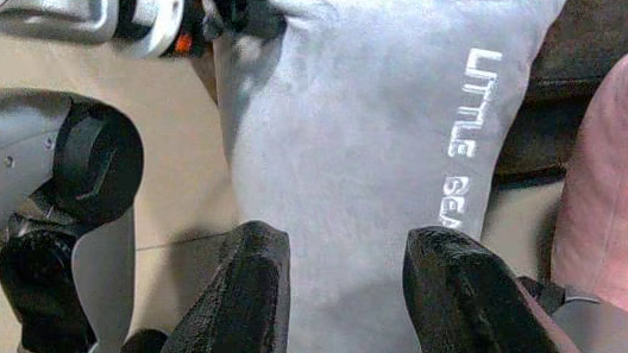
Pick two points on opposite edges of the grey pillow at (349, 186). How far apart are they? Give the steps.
Real size ≈ 20.8 cm
Endpoints: (226, 151), (481, 225)
Size in pixels = √((481 - 226)² + (225 - 151)²) = 266 px
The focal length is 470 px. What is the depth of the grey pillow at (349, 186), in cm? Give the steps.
Depth = focal length · real size / size in pixels = 470 · 20.8 / 266 = 36.8 cm
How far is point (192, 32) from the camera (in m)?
0.272
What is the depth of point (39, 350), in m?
0.368
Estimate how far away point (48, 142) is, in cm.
29.1
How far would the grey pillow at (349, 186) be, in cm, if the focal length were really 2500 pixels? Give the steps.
Depth = focal length · real size / size in pixels = 2500 · 20.8 / 266 = 195.5 cm
